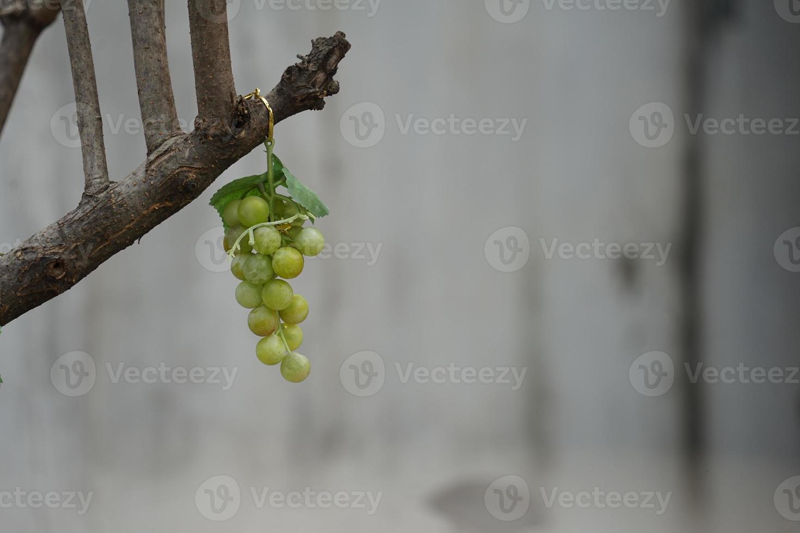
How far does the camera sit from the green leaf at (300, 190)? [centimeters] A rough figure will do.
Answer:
71 cm
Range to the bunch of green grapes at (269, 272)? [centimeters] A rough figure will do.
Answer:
71 cm
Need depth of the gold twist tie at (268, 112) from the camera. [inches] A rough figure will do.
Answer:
27 in
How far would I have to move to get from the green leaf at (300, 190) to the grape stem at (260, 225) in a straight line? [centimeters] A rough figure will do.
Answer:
4 cm
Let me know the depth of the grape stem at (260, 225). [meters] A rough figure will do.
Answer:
0.70 m
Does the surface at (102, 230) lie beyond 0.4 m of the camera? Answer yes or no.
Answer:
yes
